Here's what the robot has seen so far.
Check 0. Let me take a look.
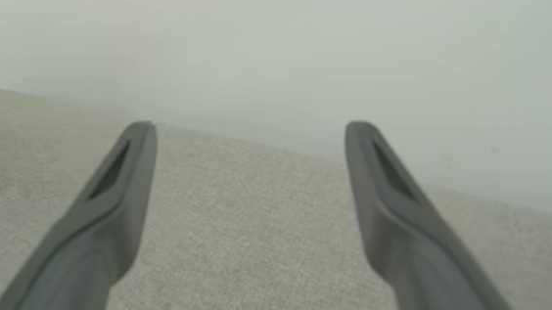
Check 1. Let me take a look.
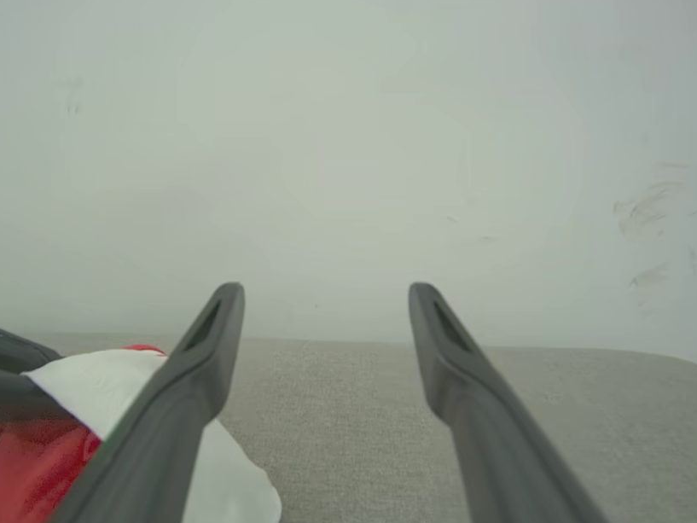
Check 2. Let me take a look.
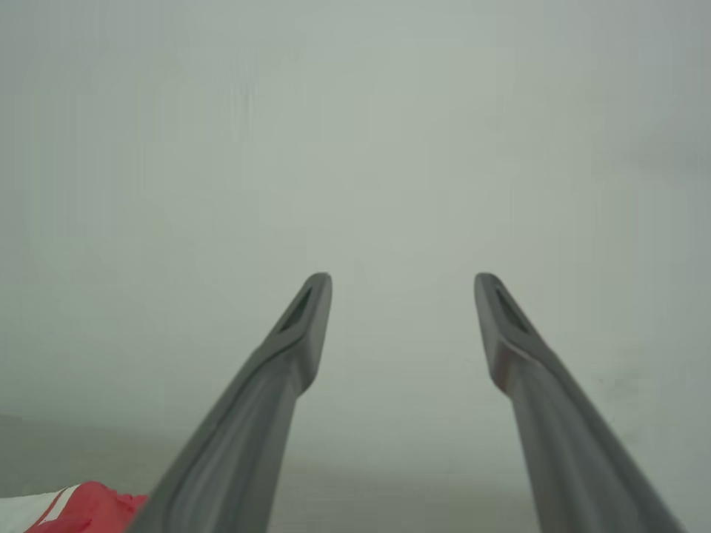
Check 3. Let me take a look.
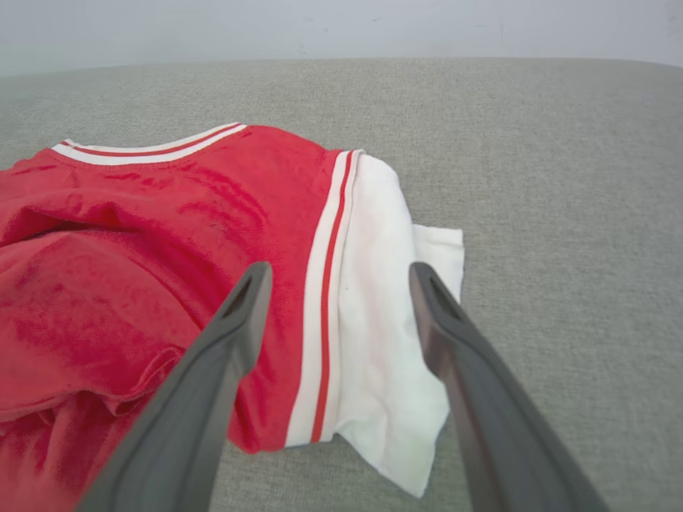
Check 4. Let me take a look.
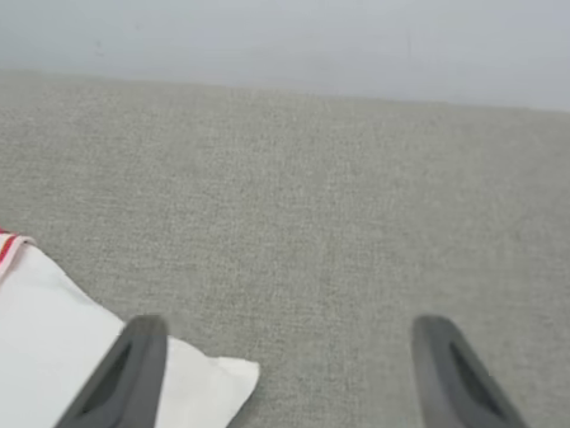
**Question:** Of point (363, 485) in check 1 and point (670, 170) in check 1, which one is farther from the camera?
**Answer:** Point (670, 170) in check 1.

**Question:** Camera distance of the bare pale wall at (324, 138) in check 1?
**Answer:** 52.7 cm.

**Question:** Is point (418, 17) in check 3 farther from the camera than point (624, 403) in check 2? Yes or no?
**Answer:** No.

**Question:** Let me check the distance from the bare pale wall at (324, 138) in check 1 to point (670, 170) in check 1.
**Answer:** 42.4 cm.

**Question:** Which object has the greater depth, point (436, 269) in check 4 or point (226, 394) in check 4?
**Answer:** Point (436, 269) in check 4.

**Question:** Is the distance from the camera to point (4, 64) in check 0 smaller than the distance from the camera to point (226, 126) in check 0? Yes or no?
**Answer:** No.

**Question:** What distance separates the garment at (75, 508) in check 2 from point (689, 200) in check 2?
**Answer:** 85.5 cm.

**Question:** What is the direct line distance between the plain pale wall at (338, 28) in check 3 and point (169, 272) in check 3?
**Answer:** 45.9 cm.

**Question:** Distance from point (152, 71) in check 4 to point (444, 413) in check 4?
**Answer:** 55.2 cm.

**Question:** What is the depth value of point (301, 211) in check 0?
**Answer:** 32.8 cm.

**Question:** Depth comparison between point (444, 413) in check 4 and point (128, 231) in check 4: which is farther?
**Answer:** Point (128, 231) in check 4.

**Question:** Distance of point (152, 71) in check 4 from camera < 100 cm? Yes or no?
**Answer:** Yes.

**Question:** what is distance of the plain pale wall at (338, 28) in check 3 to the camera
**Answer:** 47.4 cm.

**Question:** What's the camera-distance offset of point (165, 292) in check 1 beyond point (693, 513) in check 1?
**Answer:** 36.1 cm.

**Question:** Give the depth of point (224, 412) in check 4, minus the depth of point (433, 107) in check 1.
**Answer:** -29.1 cm.

